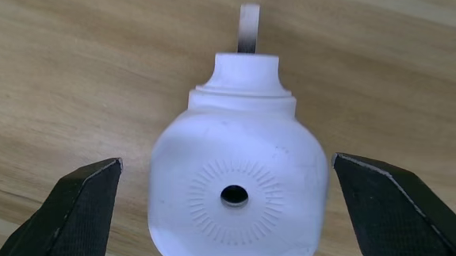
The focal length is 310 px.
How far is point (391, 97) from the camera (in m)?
0.12
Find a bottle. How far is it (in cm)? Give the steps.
Position in the image: (238, 177)
Opposite edges: (159, 137), (321, 147)
Size in pixels = sqrt((321 - 159)^2 + (147 - 137)^2) = 162 px
Physical size ≈ 4.6 cm
Depth = focal length * physical size / size in pixels = 310 * 4.6 / 162 = 8.8 cm
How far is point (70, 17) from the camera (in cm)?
12.3
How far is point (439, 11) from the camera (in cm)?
11.4
